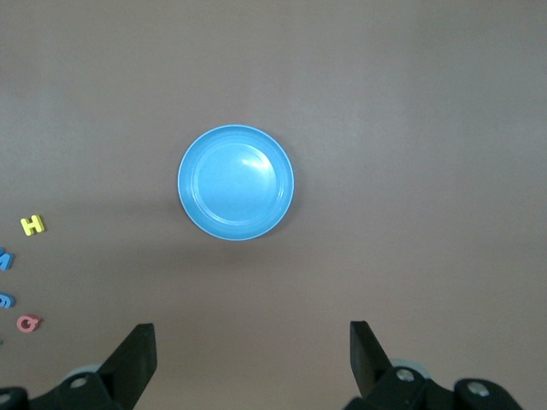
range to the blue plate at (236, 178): 58.0 cm
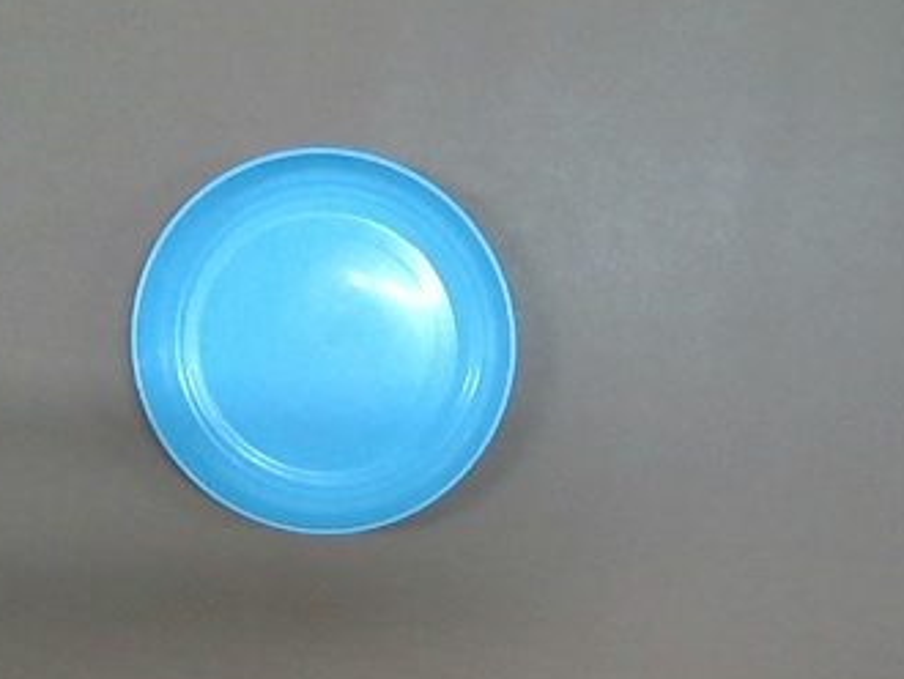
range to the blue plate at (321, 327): 56.1 cm
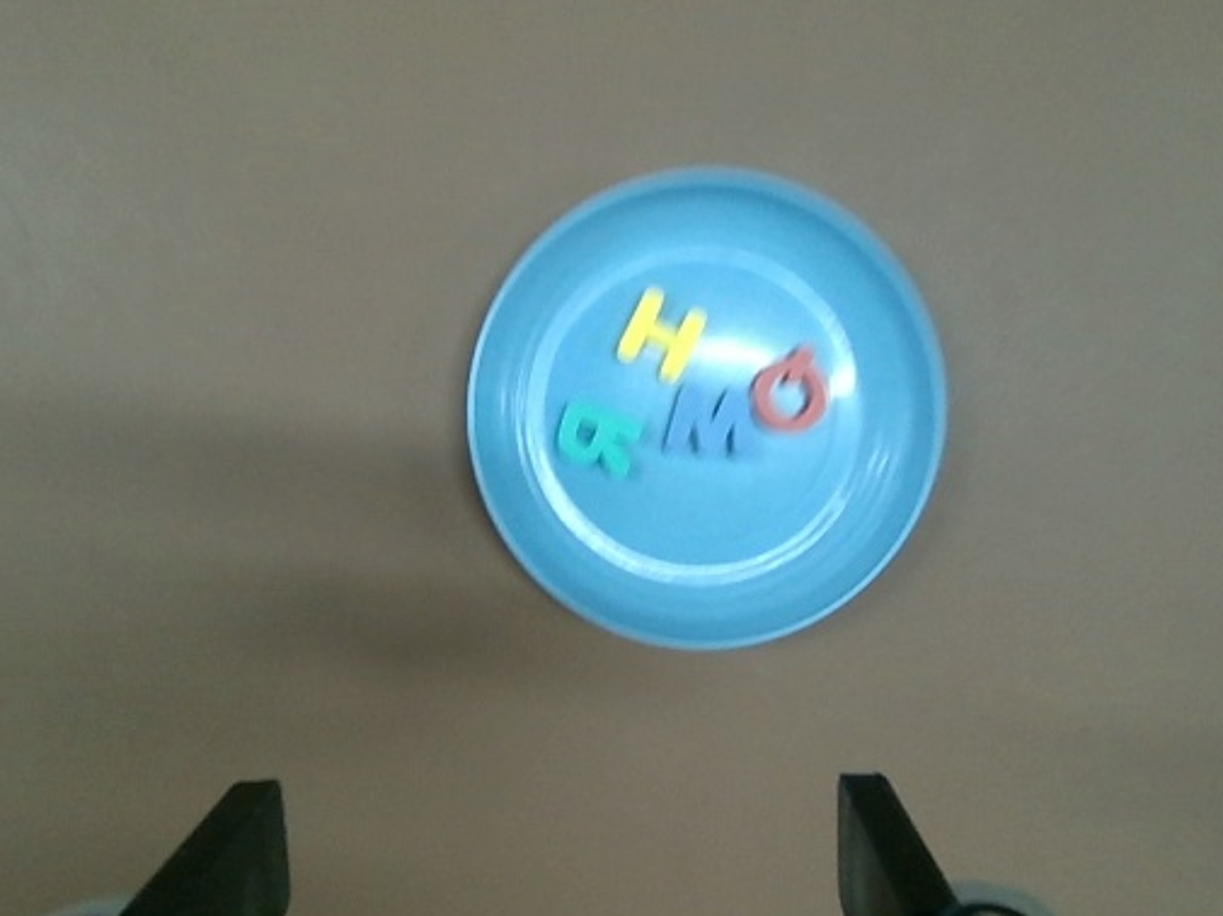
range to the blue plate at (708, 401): 40.7 cm
